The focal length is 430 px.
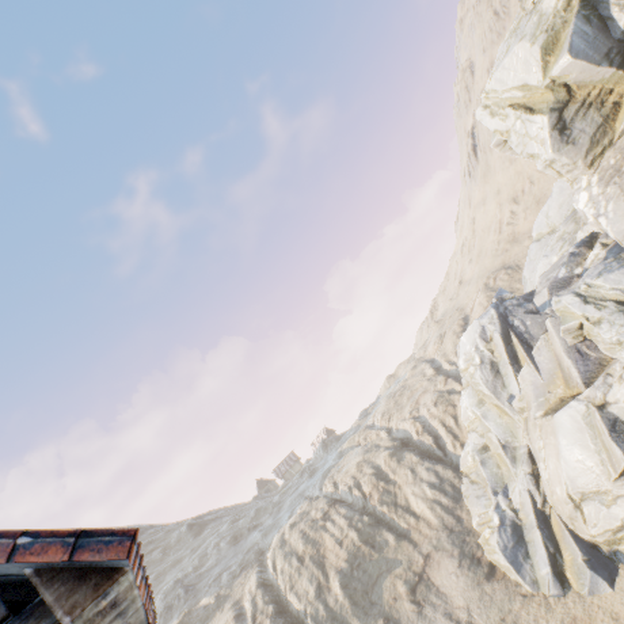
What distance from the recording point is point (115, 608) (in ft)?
5.96

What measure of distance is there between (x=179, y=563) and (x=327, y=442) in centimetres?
2917

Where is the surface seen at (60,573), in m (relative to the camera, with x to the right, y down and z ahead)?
(-0.87, 0.92, 1.53)

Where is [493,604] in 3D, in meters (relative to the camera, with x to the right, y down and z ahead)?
(9.11, 14.66, 20.72)

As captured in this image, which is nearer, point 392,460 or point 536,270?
point 536,270

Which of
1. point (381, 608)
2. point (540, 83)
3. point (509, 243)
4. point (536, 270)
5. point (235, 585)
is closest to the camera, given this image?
point (540, 83)

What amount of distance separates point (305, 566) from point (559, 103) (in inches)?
1431

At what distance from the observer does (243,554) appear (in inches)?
1945

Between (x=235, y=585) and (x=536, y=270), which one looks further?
(x=235, y=585)

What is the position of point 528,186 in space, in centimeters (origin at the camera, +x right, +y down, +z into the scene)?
(2558, -1460, 5044)

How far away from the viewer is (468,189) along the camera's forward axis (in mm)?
73138

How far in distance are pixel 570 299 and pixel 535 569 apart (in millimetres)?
13401

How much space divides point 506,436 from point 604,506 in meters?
7.65

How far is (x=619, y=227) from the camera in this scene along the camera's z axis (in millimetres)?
21715

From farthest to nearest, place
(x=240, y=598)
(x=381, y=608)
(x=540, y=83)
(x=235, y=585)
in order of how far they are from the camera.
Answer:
1. (x=235, y=585)
2. (x=240, y=598)
3. (x=381, y=608)
4. (x=540, y=83)

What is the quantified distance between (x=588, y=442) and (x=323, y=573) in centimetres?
2176

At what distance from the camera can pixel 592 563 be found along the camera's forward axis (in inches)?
704

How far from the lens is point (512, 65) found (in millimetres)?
24940

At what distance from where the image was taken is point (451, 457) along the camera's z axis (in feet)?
109

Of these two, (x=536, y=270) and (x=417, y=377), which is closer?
(x=536, y=270)

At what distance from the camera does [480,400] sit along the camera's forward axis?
28.5 metres

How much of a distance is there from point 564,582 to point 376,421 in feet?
111

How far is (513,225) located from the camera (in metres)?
50.3
